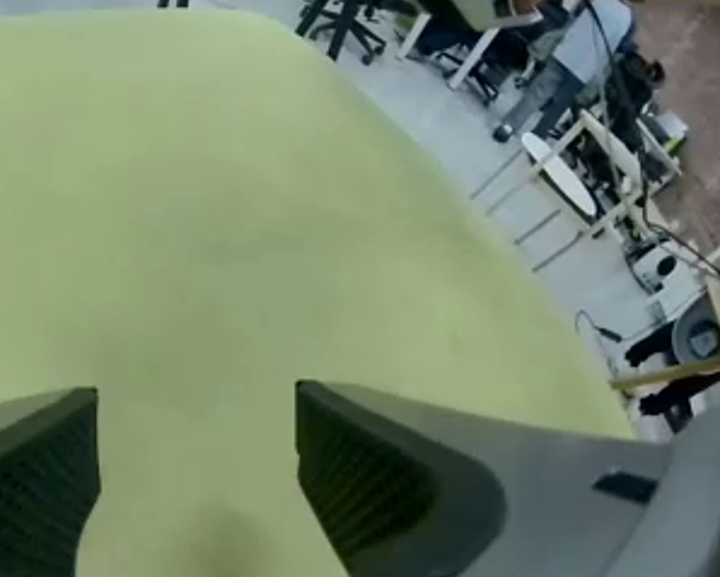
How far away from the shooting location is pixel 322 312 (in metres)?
0.198

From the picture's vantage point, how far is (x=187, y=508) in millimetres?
122

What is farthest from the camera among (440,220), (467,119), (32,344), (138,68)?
(467,119)

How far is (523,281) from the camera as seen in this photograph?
334mm

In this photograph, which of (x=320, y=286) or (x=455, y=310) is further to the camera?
(x=455, y=310)

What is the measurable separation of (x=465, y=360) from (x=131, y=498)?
0.199 metres

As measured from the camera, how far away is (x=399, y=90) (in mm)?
2207

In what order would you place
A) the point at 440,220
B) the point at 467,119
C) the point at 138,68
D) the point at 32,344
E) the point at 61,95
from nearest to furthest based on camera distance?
the point at 32,344, the point at 61,95, the point at 138,68, the point at 440,220, the point at 467,119

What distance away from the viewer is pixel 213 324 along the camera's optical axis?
6.23 inches

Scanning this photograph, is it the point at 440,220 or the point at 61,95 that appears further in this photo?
the point at 440,220

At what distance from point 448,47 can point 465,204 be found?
302.9cm

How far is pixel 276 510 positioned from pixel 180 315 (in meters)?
0.094

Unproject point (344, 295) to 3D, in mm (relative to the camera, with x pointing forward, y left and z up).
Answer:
(212, 8, -4)

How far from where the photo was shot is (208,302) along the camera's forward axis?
0.161 meters

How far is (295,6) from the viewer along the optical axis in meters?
2.195

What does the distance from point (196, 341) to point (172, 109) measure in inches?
6.34

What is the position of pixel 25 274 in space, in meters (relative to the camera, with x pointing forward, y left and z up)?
(0.109, 0.137, 0.000)

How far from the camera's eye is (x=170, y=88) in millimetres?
207

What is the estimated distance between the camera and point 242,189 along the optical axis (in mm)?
204

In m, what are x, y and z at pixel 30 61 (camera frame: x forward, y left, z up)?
(0.143, 0.210, 0.153)

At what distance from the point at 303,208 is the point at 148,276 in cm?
10.9

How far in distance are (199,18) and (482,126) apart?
274.7cm

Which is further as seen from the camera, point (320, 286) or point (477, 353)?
point (477, 353)
